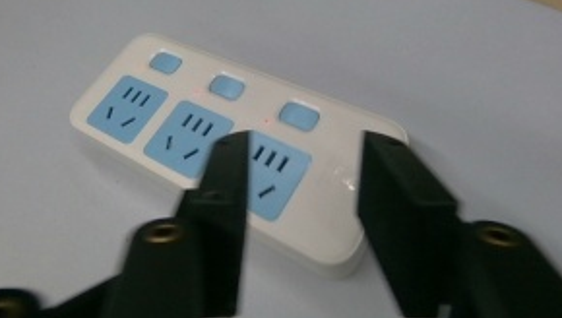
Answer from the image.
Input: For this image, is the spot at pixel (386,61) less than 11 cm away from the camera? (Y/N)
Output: N.
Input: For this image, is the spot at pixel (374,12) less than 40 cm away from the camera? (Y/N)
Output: Y.
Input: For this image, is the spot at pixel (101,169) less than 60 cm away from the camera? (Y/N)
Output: Y.
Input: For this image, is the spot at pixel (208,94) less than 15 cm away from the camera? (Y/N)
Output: N.
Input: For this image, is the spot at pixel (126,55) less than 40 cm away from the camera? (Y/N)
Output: Y.
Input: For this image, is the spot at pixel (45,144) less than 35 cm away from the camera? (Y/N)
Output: Y.
